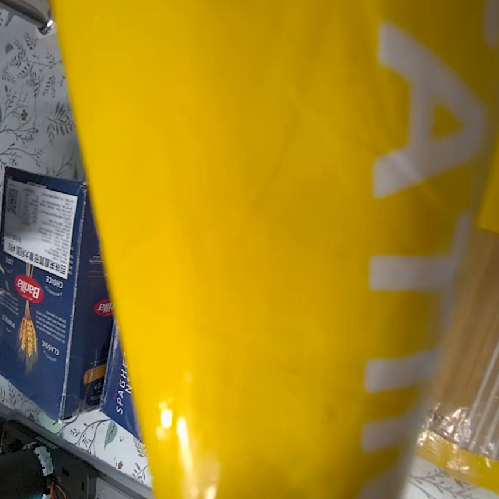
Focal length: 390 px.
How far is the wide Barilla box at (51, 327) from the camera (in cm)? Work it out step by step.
Actual span ≈ 19.4 cm
Edge pixels: (45, 412), (64, 179)
Span in pixels = √((64 − 45)² + (412 − 179)²) = 234 px
Distance from the camera = focal length × actual span / span in pixels = 390 × 19.4 / 234 = 32.3 cm
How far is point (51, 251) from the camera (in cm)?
34.0
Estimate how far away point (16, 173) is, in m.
0.367
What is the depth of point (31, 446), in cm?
48.0
